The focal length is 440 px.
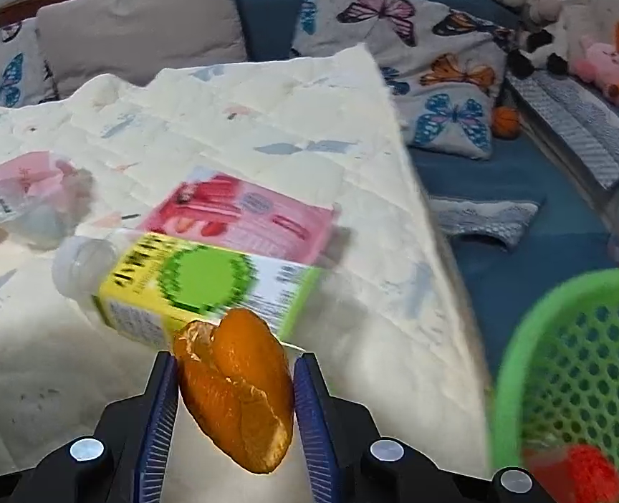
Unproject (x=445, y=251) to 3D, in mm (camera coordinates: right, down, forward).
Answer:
(95, 0, 299)

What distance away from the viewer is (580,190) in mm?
884

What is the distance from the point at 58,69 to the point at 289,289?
1270 mm

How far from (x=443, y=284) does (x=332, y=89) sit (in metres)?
0.294

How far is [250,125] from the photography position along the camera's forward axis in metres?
0.426

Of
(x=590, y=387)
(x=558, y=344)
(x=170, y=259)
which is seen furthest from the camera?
(x=590, y=387)

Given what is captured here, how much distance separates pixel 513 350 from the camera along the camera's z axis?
21.8cm

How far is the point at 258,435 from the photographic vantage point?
100 millimetres

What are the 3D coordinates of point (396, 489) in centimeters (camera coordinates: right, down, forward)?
(1.7, 4.1, 6.9)

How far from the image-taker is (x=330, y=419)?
89 millimetres

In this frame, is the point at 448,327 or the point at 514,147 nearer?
the point at 448,327

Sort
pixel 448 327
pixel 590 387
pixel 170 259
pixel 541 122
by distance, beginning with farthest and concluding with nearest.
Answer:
pixel 541 122 → pixel 590 387 → pixel 448 327 → pixel 170 259

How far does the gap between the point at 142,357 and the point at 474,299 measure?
0.558 meters

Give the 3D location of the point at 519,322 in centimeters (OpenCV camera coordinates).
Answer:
(32.5, 10.6, 61.9)

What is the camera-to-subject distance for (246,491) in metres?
0.168

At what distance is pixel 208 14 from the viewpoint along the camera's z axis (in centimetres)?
102.1

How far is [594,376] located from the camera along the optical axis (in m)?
0.301

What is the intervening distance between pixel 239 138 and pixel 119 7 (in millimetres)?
914

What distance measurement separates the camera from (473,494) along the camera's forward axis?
7.3cm

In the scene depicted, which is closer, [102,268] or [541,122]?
[102,268]

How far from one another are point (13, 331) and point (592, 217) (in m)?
1.010

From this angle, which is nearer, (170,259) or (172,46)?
(170,259)

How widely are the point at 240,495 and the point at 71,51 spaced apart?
1.274 metres
